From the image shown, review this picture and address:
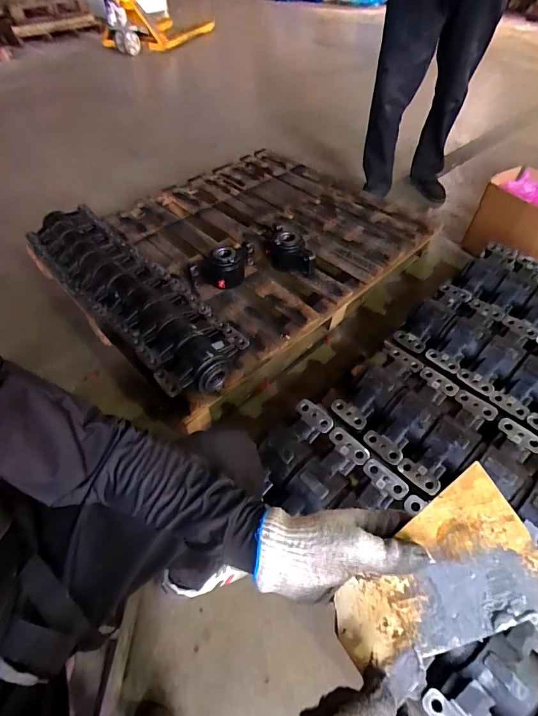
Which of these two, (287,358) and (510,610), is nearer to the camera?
(510,610)

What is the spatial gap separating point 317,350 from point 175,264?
56.7 cm

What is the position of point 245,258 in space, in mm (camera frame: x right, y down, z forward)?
(-78, -330, 1209)

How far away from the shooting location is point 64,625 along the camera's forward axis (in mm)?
401

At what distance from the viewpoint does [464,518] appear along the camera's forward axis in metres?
0.321

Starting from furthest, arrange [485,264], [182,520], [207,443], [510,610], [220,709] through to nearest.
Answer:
[485,264] > [220,709] > [207,443] > [182,520] > [510,610]

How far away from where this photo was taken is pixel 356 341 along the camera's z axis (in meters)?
1.132

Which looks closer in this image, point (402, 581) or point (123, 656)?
point (402, 581)

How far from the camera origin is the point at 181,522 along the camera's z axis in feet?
1.160

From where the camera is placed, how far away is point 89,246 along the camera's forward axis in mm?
1191

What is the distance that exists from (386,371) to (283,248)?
57.5cm

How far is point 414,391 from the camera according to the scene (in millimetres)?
787

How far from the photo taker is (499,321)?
3.040 feet

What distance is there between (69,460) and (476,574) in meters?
0.372

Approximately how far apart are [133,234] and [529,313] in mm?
1330

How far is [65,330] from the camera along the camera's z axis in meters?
1.289

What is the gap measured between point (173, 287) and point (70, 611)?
790 mm

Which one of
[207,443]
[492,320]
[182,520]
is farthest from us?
[492,320]

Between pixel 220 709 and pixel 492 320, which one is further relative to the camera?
pixel 492 320

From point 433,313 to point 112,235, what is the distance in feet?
3.378

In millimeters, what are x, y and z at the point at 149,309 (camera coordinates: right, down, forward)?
(-318, -128, 966)

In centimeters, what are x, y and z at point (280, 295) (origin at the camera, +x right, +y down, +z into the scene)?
(3.5, -19.6, 114.3)

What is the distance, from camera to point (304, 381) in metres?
1.080
